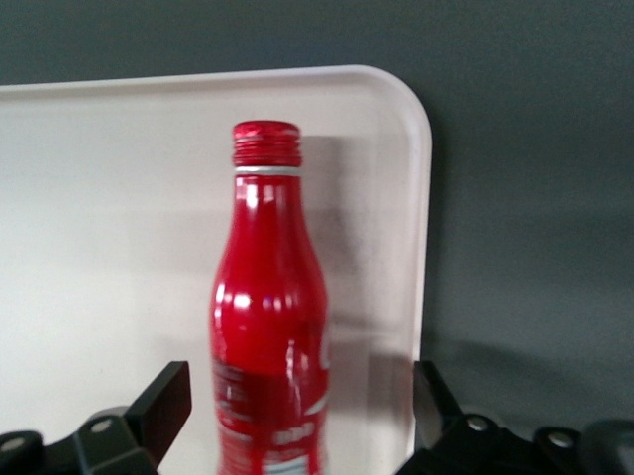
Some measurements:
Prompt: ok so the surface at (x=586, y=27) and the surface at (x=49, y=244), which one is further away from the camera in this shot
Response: surface at (x=49, y=244)

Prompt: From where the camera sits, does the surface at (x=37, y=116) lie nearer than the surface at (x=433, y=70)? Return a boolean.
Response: False

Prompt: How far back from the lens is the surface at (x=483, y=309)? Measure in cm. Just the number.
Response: 17.7

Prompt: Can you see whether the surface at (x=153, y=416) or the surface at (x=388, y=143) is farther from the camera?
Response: surface at (x=388, y=143)

